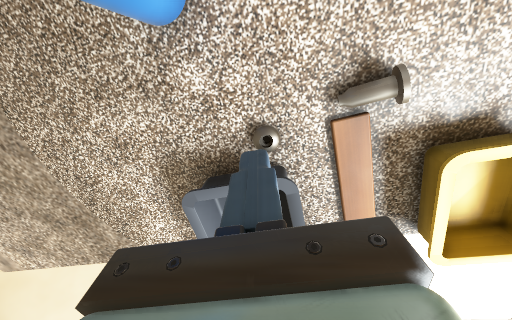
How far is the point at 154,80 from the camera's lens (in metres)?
0.221

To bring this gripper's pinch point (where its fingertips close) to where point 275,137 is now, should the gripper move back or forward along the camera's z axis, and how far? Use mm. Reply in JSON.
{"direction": "forward", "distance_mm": 66}

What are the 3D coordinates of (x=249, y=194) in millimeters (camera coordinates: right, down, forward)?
(-3, 18, 101)

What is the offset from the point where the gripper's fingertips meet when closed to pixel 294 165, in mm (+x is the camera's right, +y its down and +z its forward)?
(48, 2, 94)

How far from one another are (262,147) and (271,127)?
2.5cm

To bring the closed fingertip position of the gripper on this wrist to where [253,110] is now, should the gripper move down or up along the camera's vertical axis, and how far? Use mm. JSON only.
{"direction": "up", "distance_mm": 61}

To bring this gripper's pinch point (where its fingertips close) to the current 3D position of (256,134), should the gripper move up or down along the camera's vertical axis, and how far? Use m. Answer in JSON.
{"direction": "up", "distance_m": 0.033}

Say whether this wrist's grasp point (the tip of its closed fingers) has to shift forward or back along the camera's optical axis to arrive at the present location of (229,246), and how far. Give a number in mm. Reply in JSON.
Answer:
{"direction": "back", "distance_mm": 91}

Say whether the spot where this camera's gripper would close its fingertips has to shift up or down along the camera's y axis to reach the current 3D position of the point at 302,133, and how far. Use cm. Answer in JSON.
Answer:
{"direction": "up", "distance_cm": 3.6}

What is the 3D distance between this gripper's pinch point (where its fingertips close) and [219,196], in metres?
0.079

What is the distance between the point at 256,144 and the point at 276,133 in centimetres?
2.6

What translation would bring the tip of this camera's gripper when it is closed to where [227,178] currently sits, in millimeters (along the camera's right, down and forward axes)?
(-36, 19, 92)

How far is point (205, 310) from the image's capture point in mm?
48

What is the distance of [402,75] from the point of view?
167 mm

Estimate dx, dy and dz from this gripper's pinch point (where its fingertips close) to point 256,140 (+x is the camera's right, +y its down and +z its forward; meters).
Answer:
(0.000, -0.027, 0.070)

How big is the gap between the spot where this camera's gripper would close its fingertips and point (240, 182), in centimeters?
4.5

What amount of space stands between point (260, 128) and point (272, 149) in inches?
1.10

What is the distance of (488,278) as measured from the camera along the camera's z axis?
1503 mm

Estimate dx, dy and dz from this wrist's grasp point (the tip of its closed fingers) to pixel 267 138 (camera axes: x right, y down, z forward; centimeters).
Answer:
(1.3, -3.1, 8.2)

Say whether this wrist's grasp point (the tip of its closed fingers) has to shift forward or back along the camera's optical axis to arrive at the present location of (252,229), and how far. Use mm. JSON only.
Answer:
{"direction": "back", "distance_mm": 72}
